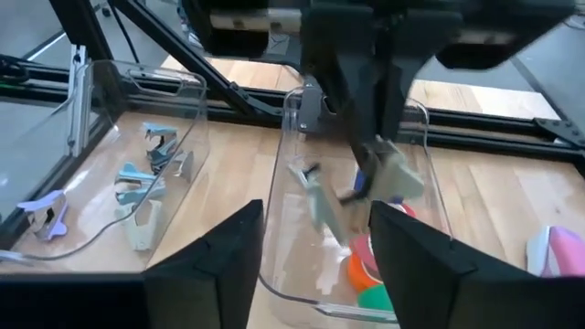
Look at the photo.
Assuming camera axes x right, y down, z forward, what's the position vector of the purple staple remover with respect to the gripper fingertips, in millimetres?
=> -274, 32, 207
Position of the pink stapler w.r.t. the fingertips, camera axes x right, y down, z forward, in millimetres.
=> 260, 68, 192
